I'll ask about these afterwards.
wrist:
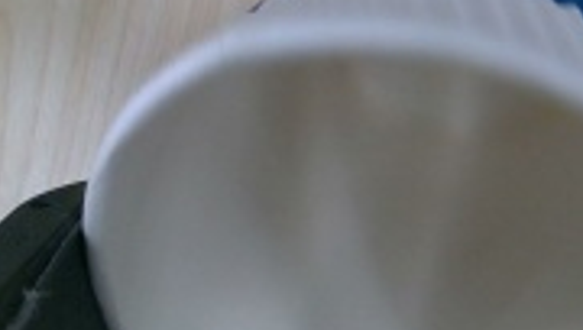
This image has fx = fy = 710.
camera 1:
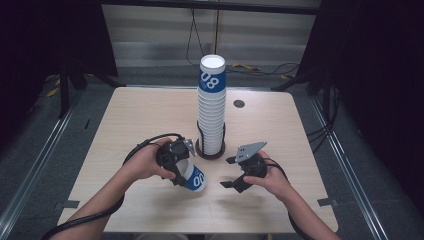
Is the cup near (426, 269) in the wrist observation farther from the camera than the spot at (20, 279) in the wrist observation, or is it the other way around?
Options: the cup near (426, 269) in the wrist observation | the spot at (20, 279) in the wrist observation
the cup near (426, 269) in the wrist observation
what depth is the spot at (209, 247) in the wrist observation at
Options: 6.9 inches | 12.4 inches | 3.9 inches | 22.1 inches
3.9 inches
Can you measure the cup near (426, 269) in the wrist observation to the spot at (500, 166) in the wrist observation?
0.8 inches
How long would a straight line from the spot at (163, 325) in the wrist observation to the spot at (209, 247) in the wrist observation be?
0.5 inches
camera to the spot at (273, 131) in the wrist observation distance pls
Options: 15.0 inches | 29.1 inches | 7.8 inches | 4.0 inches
4.0 inches
